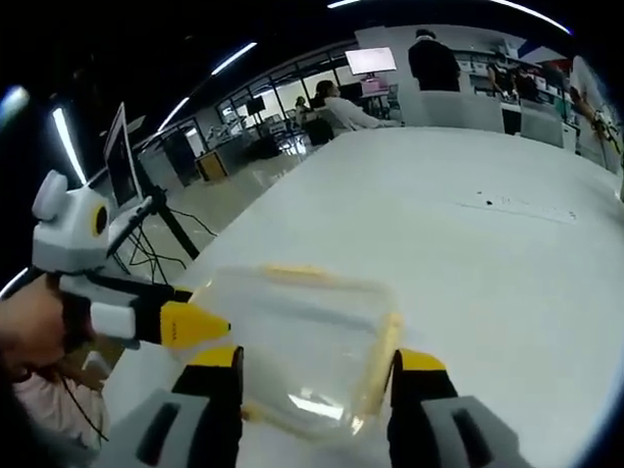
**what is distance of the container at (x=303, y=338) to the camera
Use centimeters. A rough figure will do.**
17 cm.

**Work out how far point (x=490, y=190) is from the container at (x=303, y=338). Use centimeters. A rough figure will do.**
38 cm.

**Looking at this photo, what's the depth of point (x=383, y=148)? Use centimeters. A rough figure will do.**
58 cm.

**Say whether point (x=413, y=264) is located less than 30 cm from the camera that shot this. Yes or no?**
Yes.

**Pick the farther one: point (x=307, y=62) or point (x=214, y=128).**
Point (x=214, y=128).

